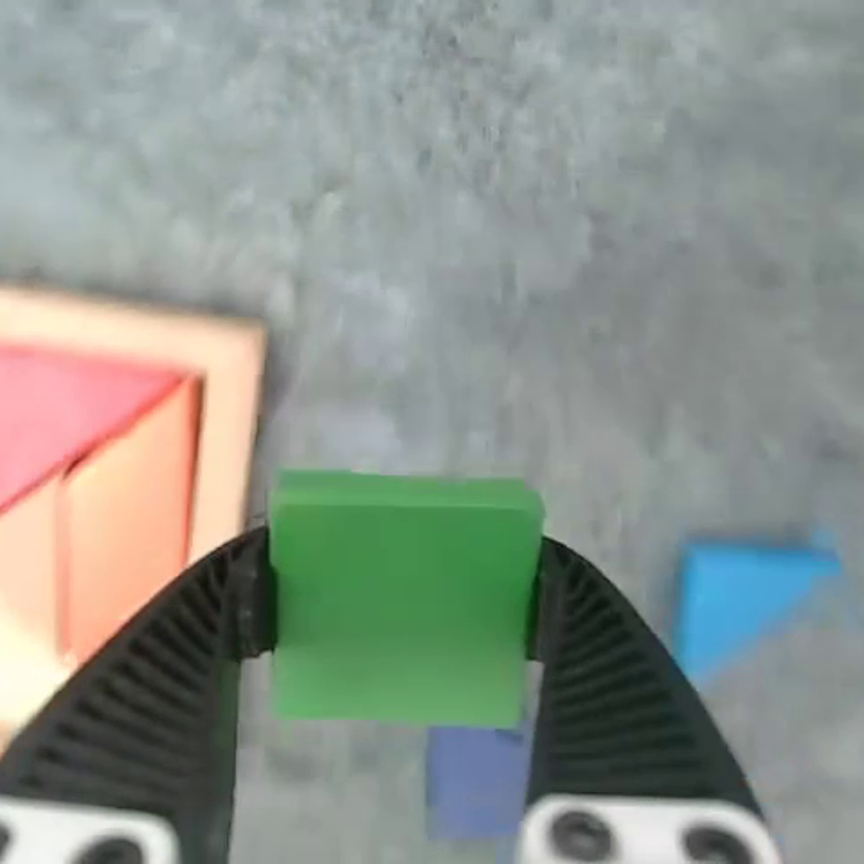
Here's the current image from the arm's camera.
Looking at the picture, what's the actual width of the green square?
1: 1.4 inches
2: 2.4 inches
3: 0.9 inches
4: 3.9 inches
=> 1
What depth does the camera see the blue triangle located at (737, 589) at?
1: 6.7 inches
2: 4.4 inches
3: 2.9 inches
4: 1.9 inches
=> 1
